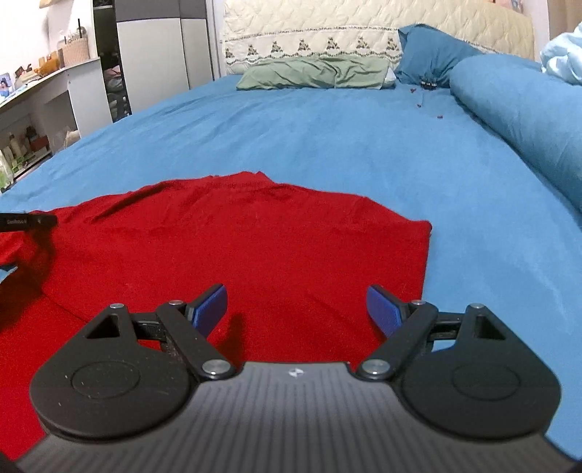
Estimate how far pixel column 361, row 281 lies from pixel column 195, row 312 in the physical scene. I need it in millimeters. 120
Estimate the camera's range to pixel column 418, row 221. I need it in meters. 0.230
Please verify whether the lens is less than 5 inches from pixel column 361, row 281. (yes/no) No.
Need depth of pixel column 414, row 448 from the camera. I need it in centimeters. 3.4
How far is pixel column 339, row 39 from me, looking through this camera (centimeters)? 107.4
